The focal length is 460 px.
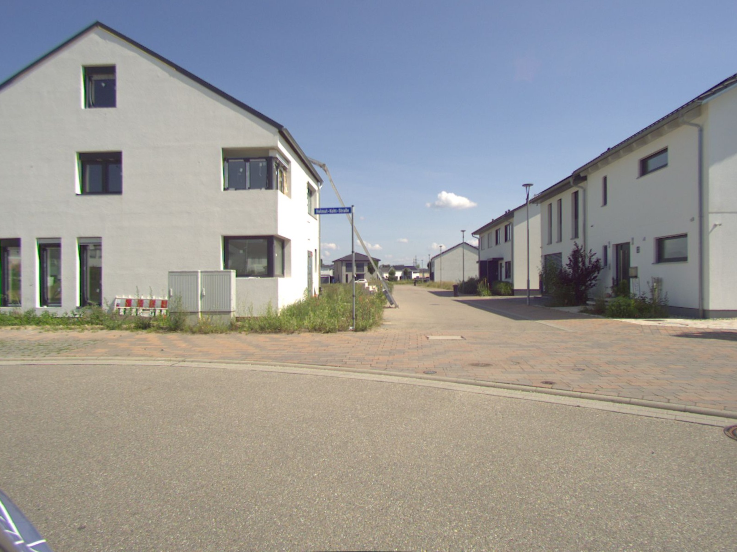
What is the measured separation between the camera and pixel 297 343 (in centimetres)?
916

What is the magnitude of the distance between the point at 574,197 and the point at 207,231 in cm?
1790

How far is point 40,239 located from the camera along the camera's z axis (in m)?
15.2

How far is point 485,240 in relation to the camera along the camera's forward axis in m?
44.9

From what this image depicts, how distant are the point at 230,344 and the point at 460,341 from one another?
15.3ft

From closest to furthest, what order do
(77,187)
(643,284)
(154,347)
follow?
(154,347) < (77,187) < (643,284)

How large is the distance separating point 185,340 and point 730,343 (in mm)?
10868

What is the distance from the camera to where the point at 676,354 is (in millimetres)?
7781

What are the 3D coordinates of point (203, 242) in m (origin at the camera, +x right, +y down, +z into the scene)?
(-5.35, -1.05, 14.86)

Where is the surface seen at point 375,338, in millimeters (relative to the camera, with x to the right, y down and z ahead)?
(148, 1304, 9838)

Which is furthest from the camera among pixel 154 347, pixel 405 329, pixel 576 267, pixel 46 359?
pixel 576 267

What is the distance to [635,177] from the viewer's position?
1718 cm

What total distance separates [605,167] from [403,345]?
15.4 meters

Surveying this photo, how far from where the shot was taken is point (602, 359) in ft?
23.9

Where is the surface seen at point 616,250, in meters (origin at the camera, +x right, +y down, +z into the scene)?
(10.17, -1.00, 19.02)

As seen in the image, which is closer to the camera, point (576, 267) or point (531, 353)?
point (531, 353)

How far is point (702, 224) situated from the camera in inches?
526

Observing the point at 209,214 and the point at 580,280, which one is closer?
the point at 209,214

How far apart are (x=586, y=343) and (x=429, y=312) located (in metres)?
9.13

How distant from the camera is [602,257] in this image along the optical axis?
65.6ft

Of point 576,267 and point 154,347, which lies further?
point 576,267

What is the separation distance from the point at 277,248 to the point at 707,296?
13.6 metres

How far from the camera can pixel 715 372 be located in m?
6.34
